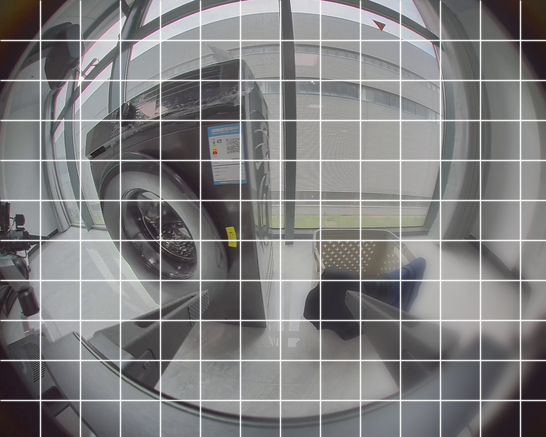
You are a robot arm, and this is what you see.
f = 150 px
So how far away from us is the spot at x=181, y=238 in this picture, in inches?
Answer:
17.7
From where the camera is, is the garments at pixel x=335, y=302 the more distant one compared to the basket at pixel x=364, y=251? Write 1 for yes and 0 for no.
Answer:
0
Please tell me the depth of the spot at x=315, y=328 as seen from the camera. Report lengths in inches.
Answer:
20.6
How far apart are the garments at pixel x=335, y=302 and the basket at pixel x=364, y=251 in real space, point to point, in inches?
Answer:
14.0
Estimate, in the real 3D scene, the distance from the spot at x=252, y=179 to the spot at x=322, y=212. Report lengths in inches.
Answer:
37.9
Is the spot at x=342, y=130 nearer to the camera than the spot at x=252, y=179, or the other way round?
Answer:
spot at x=252, y=179
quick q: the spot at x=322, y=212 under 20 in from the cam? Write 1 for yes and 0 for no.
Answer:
0
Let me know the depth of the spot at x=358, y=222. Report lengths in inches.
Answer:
45.6
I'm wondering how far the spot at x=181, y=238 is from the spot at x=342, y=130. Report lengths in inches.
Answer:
43.4
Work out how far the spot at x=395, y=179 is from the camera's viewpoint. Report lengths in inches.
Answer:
38.4
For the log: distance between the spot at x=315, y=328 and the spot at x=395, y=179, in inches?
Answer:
48.0
